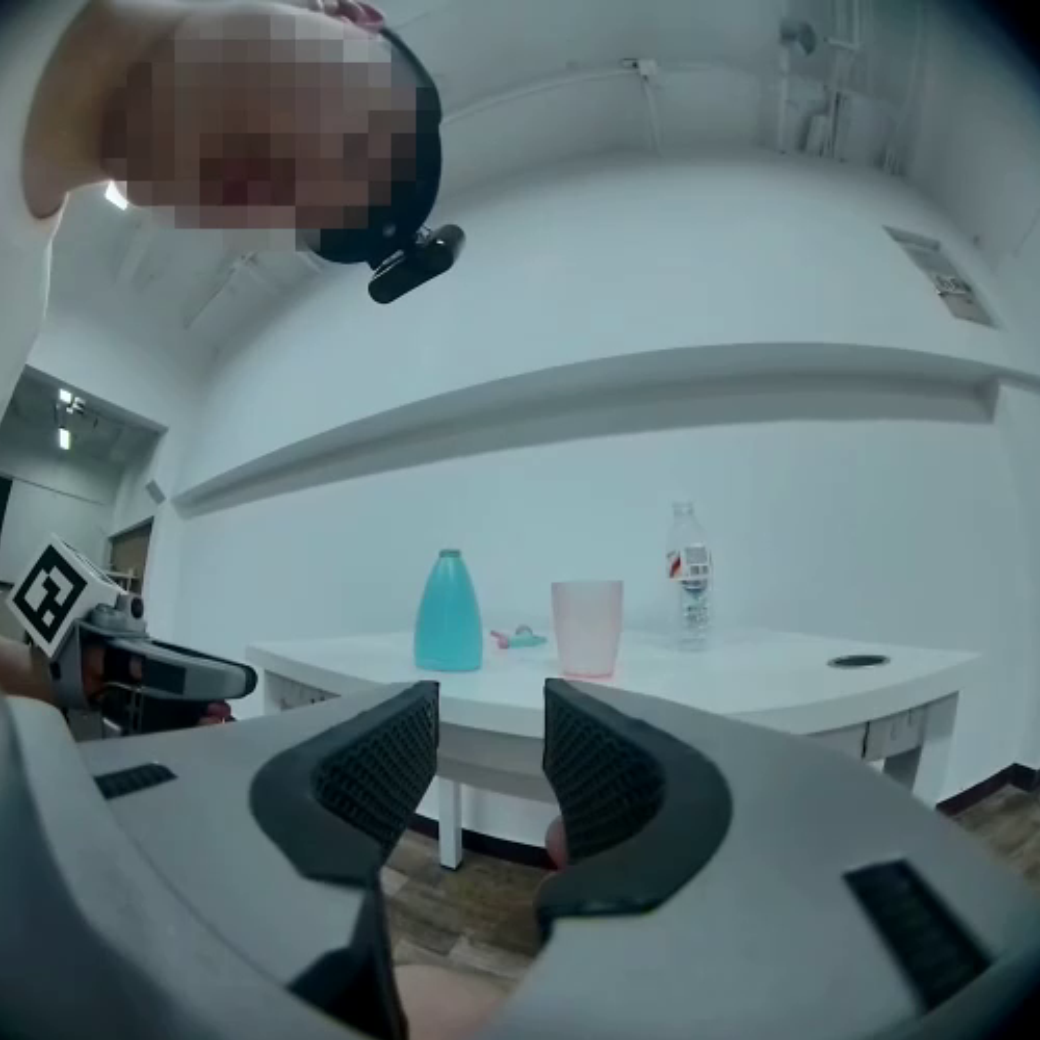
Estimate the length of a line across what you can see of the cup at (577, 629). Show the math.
Real size ~ 6.5 cm
Edge pixels: (554, 629), (620, 629)
Size in the image = 620 - 554 = 66 px
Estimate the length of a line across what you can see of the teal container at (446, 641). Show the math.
Real size ~ 6.6 cm
Edge pixels: (419, 610), (477, 610)
Size in the image = 477 - 419 = 58 px
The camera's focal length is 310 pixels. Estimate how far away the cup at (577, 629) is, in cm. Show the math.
Distance = focal length * real size / size in the image = 310 * 6.5 / 66 = 30.5 cm
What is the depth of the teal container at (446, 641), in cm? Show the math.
Distance = focal length * real size / size in the image = 310 * 6.6 / 58 = 35.3 cm
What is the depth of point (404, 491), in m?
1.156
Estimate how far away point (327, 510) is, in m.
1.322
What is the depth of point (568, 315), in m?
0.855
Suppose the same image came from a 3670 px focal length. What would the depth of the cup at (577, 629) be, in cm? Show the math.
Distance = focal length * real size / size in the image = 3670 * 6.5 / 66 = 361.4 cm
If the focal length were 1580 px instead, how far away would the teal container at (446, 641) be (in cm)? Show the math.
Distance = focal length * real size / size in the image = 1580 * 6.6 / 58 = 179.8 cm
